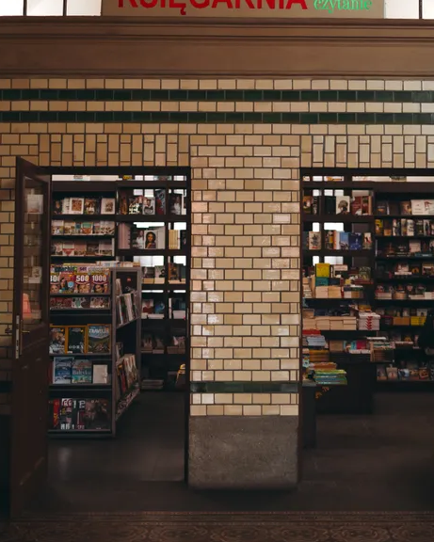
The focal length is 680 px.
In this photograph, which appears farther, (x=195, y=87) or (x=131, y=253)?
(x=131, y=253)

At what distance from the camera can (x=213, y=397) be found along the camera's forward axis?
575 centimetres

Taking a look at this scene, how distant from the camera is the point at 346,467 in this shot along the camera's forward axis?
21.2ft

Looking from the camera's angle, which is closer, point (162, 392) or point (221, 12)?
point (221, 12)

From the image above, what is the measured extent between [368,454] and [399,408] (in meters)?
2.40

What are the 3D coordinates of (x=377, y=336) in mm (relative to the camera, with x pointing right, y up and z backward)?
(2426, -990, -10231)

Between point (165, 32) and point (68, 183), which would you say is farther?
point (68, 183)

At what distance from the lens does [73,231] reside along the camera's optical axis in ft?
34.6

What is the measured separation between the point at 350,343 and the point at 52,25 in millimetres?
5523

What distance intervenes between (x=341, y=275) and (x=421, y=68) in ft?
16.7

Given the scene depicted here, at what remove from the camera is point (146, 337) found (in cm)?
1094

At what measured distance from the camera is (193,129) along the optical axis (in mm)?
5763

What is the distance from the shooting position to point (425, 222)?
10.9m

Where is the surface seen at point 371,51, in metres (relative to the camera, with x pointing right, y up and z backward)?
(1.32, 1.88, -5.68)

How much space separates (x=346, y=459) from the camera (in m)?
6.75

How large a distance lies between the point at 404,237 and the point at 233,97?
6.07 metres

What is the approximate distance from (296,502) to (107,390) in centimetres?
304

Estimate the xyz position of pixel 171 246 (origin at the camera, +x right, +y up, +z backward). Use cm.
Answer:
(-72, 40, -1075)

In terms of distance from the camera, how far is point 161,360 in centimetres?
1079

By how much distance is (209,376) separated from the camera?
5.75 meters

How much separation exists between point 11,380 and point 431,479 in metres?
3.71
